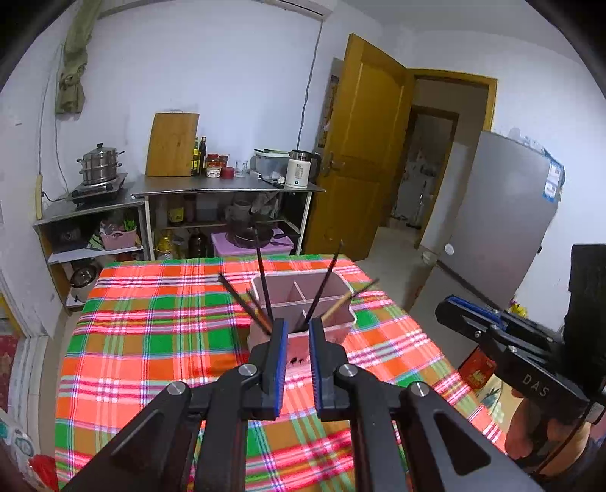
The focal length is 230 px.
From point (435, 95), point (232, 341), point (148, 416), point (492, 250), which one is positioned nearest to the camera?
point (148, 416)

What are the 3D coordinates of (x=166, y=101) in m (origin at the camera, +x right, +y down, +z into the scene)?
(-0.881, -1.068, 1.050)

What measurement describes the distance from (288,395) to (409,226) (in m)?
4.024

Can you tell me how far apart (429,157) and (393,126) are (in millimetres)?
2133

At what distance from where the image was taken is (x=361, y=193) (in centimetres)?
183.2

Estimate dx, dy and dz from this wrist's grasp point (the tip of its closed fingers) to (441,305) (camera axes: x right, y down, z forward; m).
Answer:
(0.107, -0.003, 0.021)

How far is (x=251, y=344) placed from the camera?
37.8cm

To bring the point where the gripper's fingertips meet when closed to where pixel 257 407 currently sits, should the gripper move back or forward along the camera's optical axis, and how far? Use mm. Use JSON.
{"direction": "back", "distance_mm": 64}

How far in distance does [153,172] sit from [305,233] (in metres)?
1.237

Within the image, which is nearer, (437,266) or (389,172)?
(437,266)

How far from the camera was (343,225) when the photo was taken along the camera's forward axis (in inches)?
75.85

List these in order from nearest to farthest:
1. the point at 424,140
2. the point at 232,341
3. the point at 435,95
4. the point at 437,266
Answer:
the point at 232,341 → the point at 437,266 → the point at 435,95 → the point at 424,140

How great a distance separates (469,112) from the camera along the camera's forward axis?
181.8 centimetres

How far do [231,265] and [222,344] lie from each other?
27.0 centimetres

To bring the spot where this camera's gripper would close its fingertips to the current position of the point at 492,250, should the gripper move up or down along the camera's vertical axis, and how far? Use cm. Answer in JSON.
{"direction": "up", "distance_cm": 10.3}

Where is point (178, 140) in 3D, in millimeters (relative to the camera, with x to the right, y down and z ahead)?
(-797, -807, 1205)

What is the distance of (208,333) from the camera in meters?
0.383

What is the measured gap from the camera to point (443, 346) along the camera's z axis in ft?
3.688

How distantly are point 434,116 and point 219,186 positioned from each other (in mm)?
3052

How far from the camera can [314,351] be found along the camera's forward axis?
9.1cm

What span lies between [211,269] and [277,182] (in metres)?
1.047

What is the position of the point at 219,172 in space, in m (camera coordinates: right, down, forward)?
(-0.536, -0.604, 1.381)

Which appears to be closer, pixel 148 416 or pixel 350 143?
pixel 148 416

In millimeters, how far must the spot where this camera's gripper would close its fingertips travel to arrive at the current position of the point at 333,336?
226

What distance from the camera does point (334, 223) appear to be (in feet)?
6.078

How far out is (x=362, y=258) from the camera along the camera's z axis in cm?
234.7

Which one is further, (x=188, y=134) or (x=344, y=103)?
(x=344, y=103)
